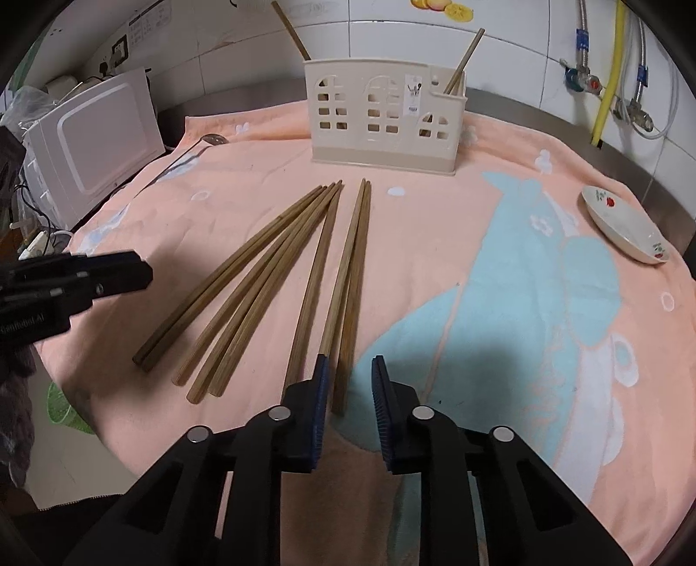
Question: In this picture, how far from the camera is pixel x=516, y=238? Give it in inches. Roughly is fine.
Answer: 9 inches.

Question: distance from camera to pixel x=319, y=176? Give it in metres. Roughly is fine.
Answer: 0.29 metres.

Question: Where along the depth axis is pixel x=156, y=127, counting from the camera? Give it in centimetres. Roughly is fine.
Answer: 39 centimetres.

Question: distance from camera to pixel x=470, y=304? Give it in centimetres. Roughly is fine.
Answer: 17 centimetres.

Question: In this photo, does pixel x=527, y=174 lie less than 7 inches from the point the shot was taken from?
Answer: No.

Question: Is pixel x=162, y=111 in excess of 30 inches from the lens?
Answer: No.

